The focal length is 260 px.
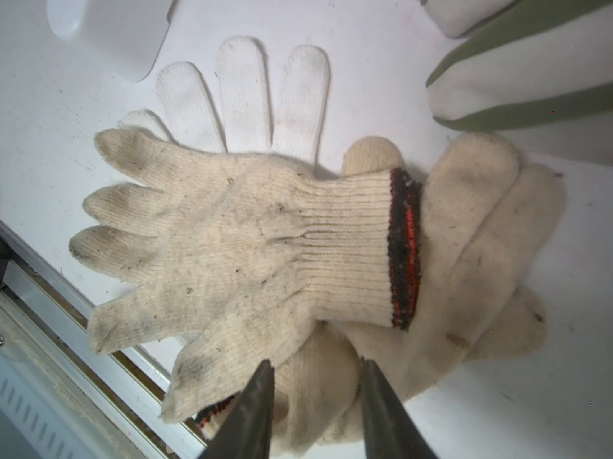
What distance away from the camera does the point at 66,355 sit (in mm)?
213

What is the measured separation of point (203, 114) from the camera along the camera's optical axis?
0.16m

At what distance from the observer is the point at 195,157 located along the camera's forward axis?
0.16 m

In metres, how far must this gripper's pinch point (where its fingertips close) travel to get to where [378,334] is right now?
0.03

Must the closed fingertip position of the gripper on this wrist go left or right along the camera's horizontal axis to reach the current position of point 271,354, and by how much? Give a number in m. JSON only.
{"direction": "left", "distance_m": 0.019}

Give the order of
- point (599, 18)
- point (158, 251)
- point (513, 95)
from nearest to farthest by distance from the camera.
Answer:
1. point (599, 18)
2. point (513, 95)
3. point (158, 251)

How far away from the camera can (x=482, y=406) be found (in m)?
0.12

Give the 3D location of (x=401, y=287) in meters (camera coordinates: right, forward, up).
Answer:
(0.039, 0.105, -0.022)

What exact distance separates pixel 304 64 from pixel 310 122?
3.0 centimetres

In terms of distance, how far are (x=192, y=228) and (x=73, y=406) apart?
0.18 metres

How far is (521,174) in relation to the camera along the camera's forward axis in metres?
0.11

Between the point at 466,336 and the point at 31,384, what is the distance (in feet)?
1.06

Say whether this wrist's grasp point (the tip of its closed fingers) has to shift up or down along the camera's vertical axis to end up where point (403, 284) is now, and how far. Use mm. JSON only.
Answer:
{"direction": "up", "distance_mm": 29}

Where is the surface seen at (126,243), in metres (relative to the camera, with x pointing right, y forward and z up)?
(-0.112, 0.164, -0.008)

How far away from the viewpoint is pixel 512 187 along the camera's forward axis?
0.355ft

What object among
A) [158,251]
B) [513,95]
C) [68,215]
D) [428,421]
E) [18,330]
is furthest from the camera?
[18,330]

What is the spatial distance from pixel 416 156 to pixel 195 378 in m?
0.16

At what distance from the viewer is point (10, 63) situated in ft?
0.73

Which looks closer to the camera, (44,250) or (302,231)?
(302,231)

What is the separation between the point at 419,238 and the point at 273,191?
0.07m

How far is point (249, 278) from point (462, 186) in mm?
107

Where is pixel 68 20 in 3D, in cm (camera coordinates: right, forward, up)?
(-13.1, 14.5, 10.7)

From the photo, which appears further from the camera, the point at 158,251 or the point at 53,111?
the point at 53,111

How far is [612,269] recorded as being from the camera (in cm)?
10.9

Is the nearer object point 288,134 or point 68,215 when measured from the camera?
point 288,134

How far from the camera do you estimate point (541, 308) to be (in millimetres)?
115

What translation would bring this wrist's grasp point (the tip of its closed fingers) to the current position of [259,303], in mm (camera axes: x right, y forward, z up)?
(-26, 30, 17)
